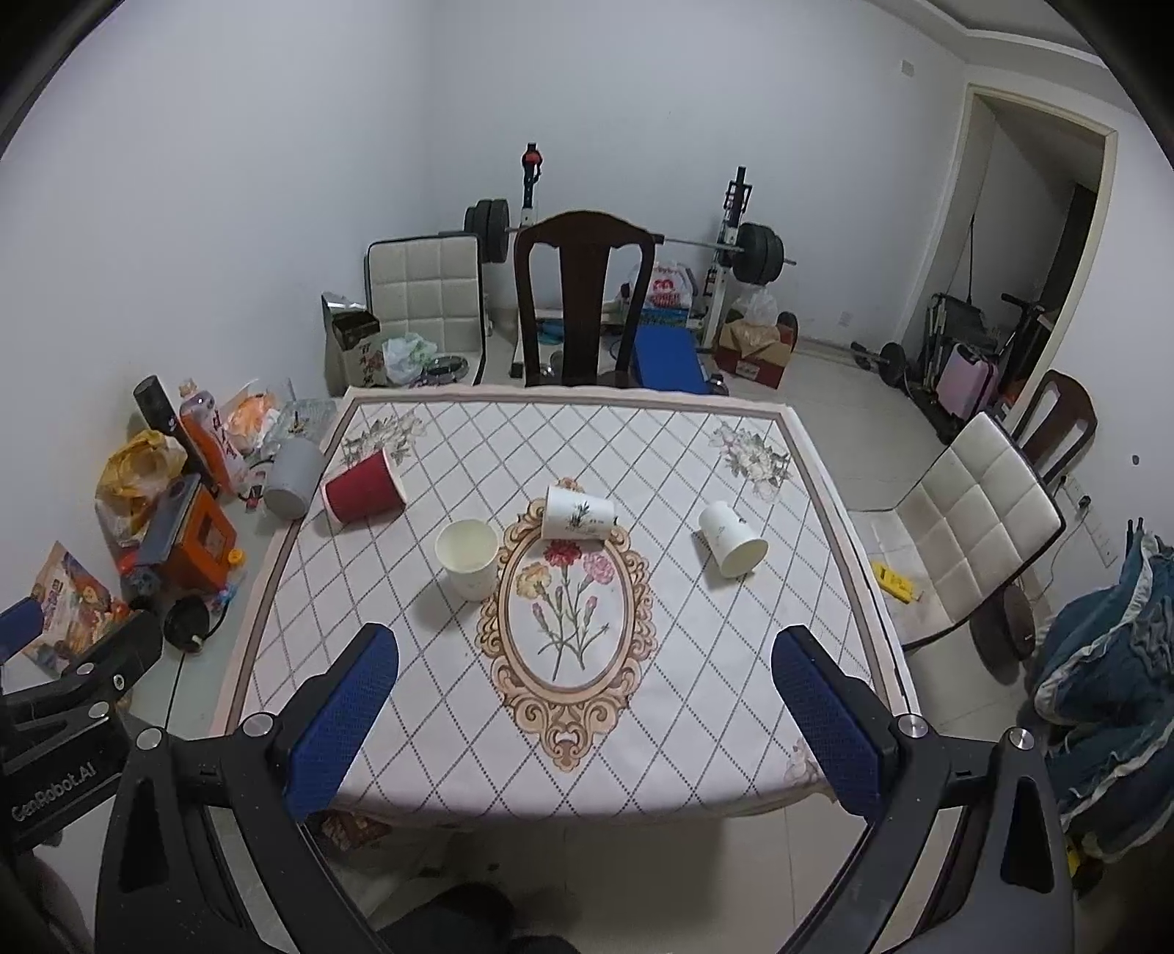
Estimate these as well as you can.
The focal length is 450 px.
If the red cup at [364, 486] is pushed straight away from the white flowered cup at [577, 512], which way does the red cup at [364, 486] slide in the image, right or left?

left

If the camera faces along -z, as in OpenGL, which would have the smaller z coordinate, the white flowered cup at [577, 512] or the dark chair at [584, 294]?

the dark chair

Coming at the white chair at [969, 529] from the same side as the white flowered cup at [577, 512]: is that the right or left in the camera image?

left

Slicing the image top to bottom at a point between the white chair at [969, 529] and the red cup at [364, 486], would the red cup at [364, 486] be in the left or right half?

left

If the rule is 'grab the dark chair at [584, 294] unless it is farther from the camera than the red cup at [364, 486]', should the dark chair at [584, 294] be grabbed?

no

